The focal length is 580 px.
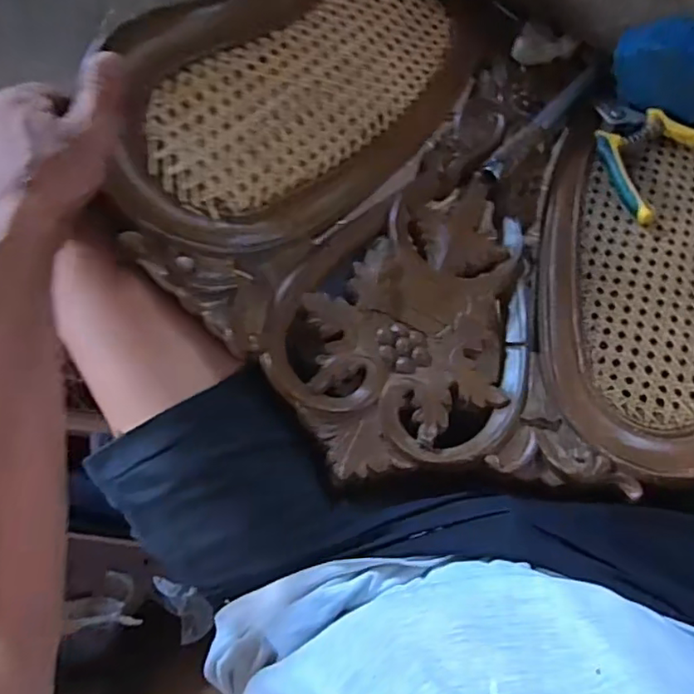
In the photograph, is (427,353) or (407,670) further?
(427,353)

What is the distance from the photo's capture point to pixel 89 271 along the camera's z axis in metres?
0.451

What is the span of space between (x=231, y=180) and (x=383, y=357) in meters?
0.183

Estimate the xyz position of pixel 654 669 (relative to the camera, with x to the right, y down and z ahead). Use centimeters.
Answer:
(15.4, 16.2, 26.7)

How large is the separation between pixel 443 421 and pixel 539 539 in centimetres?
11.4

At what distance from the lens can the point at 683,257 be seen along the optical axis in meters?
0.488

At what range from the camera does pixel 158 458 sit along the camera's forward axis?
0.447m

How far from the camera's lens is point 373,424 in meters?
0.453

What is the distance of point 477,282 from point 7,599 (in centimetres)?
38.2

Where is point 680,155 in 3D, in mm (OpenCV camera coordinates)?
(341, -196, 541)

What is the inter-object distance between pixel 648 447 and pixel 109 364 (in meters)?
0.415

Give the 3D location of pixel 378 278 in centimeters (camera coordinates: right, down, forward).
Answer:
(3.0, -5.8, 48.8)

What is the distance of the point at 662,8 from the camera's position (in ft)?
1.689

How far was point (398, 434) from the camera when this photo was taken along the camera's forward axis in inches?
17.88

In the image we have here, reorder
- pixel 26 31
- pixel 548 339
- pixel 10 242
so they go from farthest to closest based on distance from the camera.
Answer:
pixel 26 31
pixel 548 339
pixel 10 242

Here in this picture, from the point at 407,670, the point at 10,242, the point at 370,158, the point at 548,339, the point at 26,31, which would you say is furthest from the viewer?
the point at 26,31

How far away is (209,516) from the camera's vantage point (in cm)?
44.4

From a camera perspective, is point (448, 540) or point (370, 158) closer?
point (448, 540)

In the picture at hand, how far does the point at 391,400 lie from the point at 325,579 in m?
0.138

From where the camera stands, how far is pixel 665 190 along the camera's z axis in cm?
52.2

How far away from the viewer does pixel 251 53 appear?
19.68 inches

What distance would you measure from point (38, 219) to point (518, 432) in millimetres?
357

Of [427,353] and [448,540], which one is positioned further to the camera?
[427,353]
